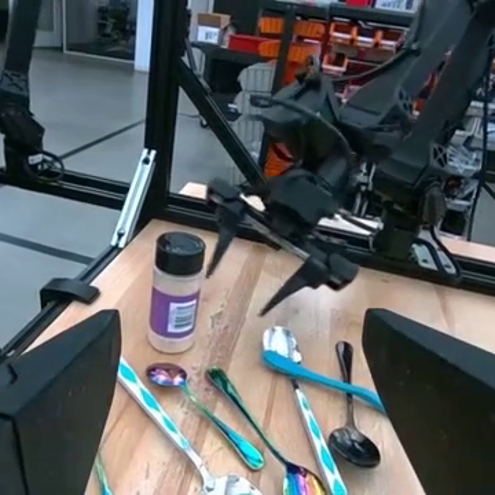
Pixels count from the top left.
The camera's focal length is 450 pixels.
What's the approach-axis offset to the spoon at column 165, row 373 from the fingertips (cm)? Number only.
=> 23.9
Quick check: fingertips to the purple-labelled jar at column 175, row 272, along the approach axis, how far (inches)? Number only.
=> 10.3
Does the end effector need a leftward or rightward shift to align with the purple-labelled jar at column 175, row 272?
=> left
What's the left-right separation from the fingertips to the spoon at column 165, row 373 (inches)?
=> left by 1.6
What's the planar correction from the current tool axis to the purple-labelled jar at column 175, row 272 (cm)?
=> left by 3.0 and down by 10.1
